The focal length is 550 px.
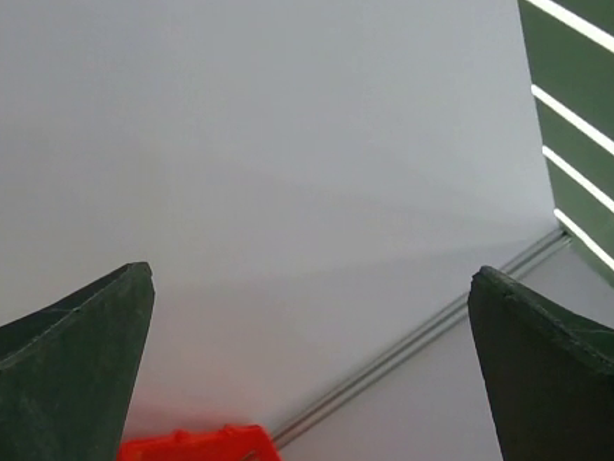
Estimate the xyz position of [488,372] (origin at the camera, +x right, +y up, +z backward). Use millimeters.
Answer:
(44, -34, -133)

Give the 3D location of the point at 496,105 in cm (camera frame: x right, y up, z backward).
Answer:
(26.5, 17.4, -75.7)

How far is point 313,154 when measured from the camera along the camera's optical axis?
65.1 centimetres

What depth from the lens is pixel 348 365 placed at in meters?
1.098

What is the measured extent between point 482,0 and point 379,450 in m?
0.814

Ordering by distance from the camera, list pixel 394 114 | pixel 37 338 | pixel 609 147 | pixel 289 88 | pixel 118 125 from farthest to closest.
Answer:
pixel 609 147 → pixel 394 114 → pixel 289 88 → pixel 118 125 → pixel 37 338

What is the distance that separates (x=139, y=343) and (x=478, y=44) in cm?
62.9

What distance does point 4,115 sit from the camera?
17.46 inches

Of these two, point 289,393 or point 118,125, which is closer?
point 118,125

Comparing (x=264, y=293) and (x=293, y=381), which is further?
(x=293, y=381)

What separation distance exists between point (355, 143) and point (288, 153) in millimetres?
93

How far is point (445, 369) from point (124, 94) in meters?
0.832

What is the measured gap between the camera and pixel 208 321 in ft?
2.542

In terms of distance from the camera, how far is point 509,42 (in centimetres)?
68.2

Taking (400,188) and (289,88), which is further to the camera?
(400,188)

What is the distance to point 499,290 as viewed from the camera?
0.413 feet

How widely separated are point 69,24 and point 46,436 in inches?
16.13

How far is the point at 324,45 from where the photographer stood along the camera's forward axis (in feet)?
1.816

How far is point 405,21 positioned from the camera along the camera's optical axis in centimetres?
58.2

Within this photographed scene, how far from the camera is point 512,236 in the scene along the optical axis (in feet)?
3.465

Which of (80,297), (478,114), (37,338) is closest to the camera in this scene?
(37,338)

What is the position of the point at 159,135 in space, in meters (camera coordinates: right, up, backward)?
(-0.144, 0.093, -0.531)

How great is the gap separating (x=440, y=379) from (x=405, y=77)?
65.3cm
